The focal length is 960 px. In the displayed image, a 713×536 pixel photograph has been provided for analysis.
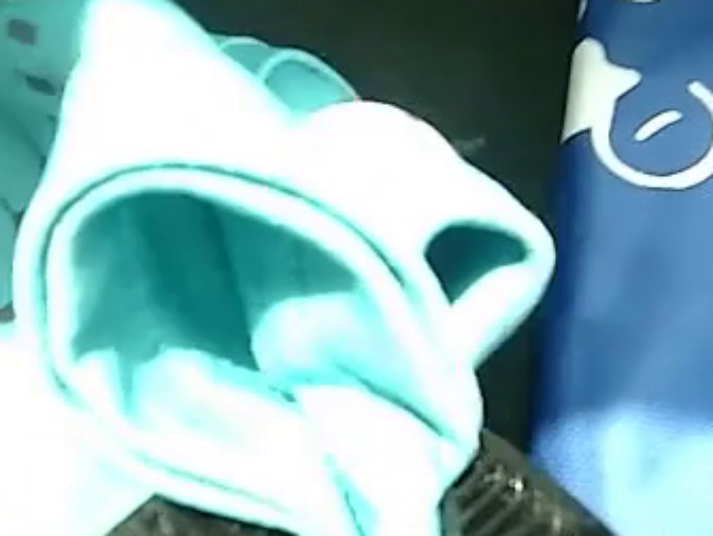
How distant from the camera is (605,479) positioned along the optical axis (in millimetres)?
198

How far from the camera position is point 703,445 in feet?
0.649

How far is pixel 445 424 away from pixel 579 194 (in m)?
0.106

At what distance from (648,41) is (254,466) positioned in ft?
0.467

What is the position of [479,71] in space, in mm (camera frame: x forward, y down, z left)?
(230, -47, -29)

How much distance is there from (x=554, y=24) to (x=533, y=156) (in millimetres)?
32

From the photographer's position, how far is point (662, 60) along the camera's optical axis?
0.208 m

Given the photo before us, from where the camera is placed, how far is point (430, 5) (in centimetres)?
22.9

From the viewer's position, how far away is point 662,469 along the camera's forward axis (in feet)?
0.646

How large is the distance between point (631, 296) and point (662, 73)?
4.9cm

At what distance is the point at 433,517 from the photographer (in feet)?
0.371

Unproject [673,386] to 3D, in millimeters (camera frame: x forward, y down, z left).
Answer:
(200, 25, -66)

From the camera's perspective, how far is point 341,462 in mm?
116

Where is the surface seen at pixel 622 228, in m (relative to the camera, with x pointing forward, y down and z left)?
(0.205, -0.008, -0.057)

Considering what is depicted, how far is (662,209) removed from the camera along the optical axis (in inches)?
8.06

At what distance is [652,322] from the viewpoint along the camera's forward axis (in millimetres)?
203
